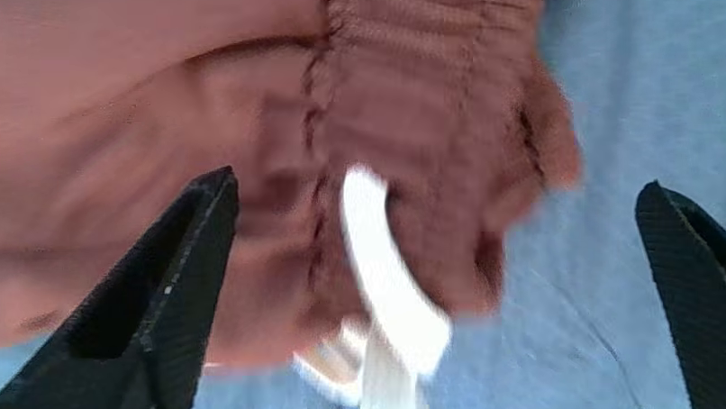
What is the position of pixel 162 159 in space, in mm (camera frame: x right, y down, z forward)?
(-62, -14, 182)

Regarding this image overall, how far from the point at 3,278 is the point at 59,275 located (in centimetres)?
1.9

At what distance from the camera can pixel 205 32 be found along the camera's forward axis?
168 mm

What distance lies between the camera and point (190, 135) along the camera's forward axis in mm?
180

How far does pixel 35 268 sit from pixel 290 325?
86mm

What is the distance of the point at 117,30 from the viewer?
0.166 meters

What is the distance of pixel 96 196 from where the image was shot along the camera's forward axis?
0.187m

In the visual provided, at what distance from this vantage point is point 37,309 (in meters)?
0.190

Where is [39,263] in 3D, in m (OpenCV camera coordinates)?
(-0.105, 0.019, 0.192)

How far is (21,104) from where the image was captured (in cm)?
17.3

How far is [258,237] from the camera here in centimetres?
17.8

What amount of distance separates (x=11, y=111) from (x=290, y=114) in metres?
0.082

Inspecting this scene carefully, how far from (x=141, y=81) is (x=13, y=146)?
0.046m

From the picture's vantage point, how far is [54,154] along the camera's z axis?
18.4cm

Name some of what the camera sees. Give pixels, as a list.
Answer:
- waistband (432, 22)
